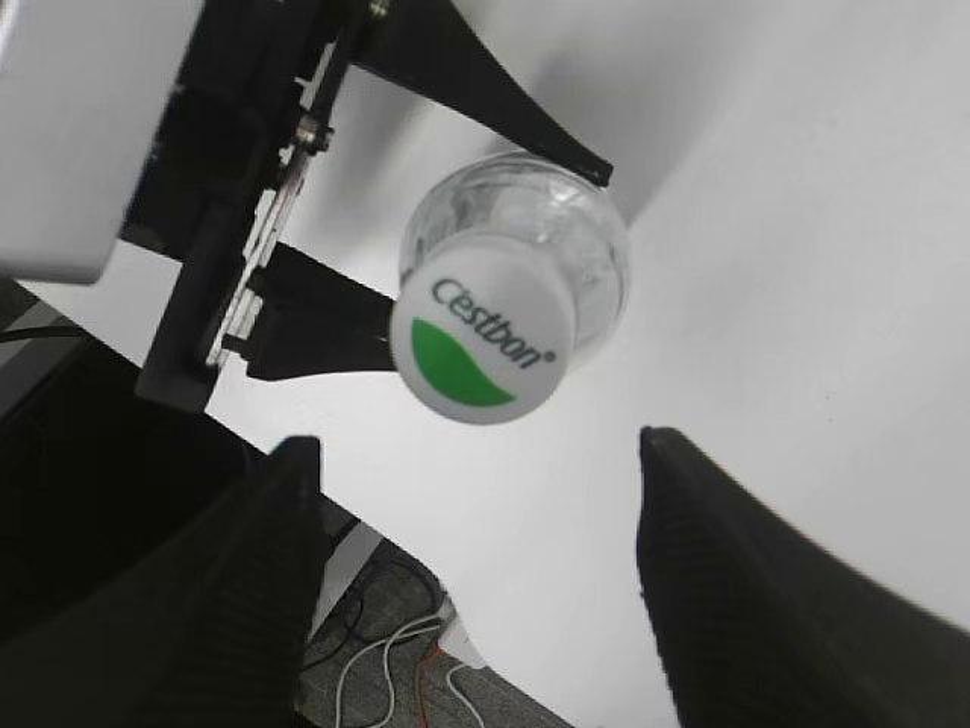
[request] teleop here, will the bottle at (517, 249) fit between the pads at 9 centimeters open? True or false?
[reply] True.
